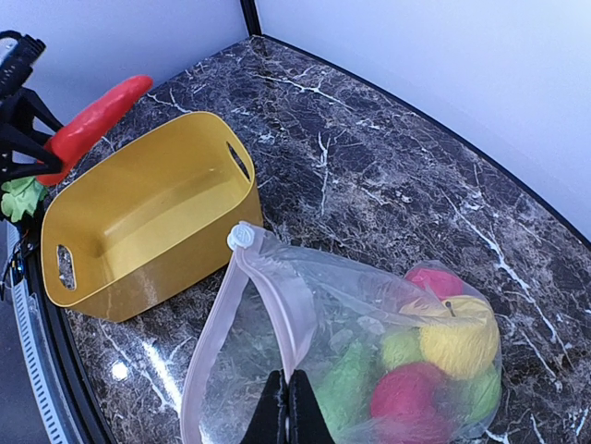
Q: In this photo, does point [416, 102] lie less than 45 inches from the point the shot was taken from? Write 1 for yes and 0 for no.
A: 1
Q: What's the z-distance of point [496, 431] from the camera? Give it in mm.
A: 258 millimeters
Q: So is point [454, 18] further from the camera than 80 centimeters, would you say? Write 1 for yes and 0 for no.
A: 0
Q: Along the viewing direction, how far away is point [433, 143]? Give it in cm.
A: 48.7 centimeters
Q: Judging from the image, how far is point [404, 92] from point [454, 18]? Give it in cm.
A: 20.3 centimeters
